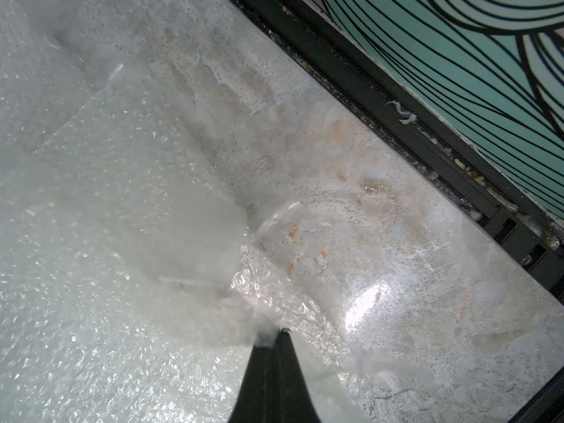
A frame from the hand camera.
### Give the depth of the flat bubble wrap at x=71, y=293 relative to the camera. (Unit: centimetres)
I'd say 17.9 centimetres.

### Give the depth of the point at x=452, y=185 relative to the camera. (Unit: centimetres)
I'd say 19.7 centimetres.

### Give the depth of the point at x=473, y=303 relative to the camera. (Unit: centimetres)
I'd say 19.6 centimetres.

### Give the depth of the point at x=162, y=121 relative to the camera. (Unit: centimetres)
I'd say 18.5 centimetres.

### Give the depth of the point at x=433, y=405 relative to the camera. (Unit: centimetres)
I'd say 19.6 centimetres.

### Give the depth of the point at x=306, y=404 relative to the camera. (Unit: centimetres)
I'd say 6.2 centimetres.

